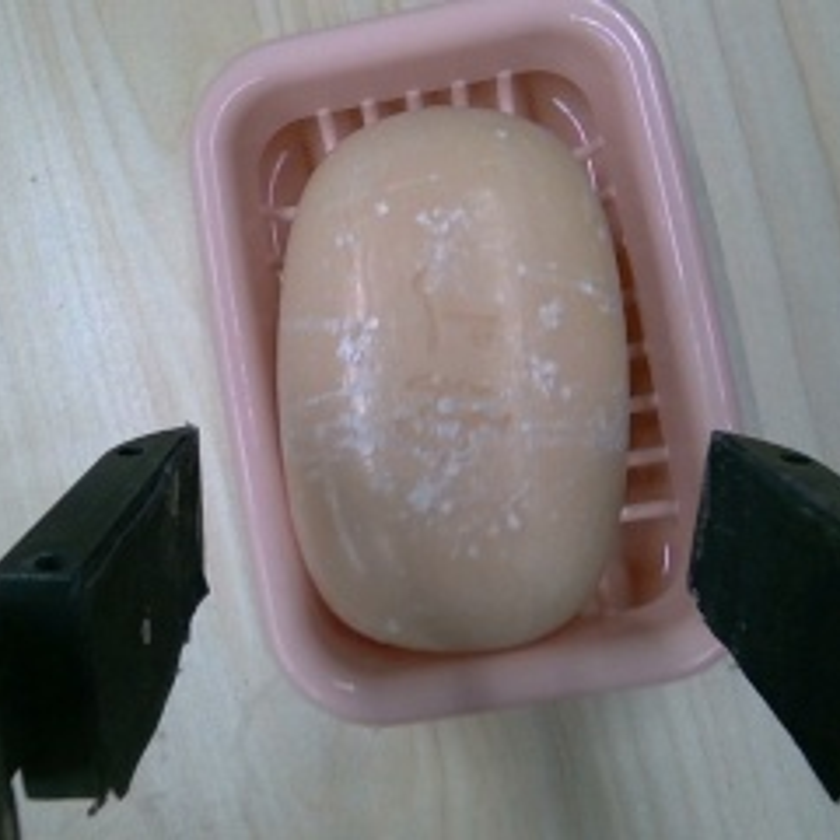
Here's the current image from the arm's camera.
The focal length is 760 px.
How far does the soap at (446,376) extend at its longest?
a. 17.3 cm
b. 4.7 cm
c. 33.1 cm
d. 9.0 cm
d. 9.0 cm
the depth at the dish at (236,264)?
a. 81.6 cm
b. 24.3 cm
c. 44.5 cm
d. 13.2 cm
d. 13.2 cm
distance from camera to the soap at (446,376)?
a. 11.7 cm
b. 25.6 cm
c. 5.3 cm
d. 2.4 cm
a. 11.7 cm
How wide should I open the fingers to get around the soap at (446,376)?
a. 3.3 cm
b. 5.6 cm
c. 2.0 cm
b. 5.6 cm
